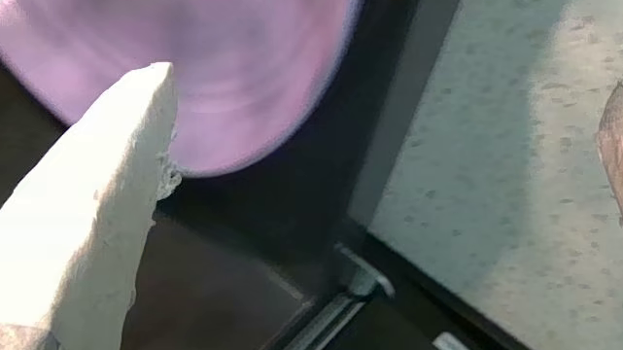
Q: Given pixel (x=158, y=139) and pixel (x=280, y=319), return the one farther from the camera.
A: pixel (x=280, y=319)
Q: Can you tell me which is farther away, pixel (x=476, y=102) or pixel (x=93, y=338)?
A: pixel (x=476, y=102)
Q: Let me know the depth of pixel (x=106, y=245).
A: 90 millimeters
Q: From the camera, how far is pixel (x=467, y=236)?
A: 263 millimeters
